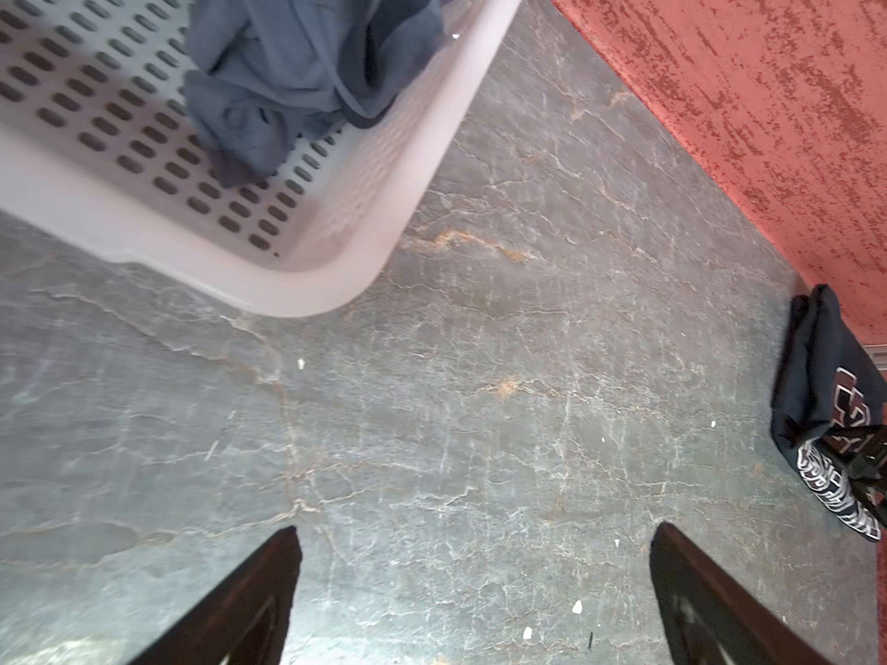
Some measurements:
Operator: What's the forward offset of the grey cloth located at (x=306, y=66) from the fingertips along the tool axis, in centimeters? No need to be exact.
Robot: 15 centimeters.
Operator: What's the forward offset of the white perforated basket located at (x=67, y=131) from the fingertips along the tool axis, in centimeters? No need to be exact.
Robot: 13 centimeters.
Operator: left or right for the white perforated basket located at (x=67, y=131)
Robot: Left.
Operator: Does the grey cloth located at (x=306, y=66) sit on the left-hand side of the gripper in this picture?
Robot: Yes.
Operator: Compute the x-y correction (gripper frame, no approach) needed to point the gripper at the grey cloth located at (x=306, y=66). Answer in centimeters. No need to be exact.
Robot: Left 8 centimeters, up 11 centimeters.
